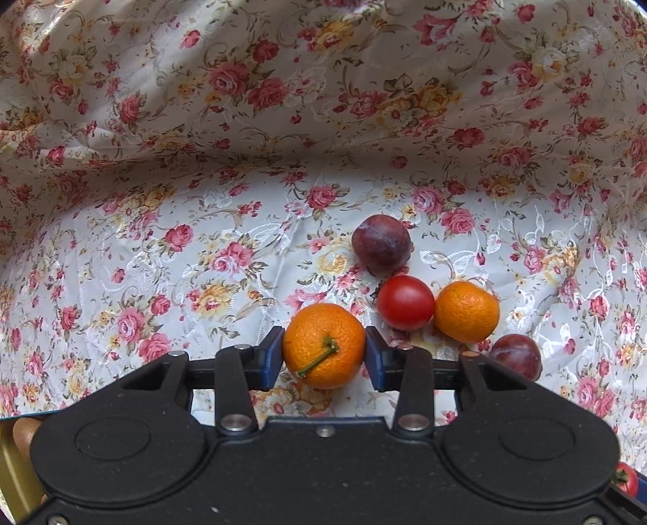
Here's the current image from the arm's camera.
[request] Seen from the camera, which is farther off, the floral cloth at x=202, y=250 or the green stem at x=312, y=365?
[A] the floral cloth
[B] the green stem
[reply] A
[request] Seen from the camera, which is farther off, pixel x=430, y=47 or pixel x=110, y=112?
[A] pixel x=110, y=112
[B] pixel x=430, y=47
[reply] A
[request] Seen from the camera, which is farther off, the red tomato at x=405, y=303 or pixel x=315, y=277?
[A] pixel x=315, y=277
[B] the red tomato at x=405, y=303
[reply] A
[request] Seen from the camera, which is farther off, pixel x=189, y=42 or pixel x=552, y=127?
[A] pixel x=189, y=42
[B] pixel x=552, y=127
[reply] B
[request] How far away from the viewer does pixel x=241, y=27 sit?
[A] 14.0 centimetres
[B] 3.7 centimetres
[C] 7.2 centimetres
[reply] A
